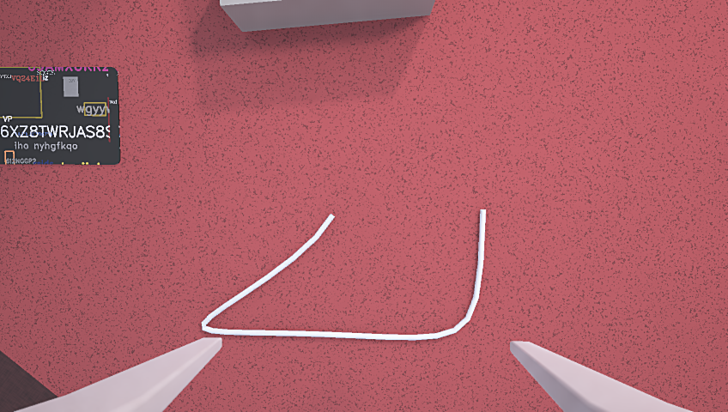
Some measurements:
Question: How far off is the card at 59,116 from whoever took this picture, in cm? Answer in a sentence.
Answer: Along the camera's viewing axis, the card at 59,116 is 22.6cm out.

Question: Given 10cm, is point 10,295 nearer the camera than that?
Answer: No

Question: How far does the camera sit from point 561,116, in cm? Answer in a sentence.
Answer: The distance from the camera to point 561,116 comes out to 22.3cm.

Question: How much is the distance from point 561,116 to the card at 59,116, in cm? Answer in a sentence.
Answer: Taking depth into account, point 561,116 and the card at 59,116 are 27.9cm apart.

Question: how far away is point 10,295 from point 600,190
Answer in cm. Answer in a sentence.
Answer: A straight line from point 600,190 to point 10,295 would be 34.1cm long.

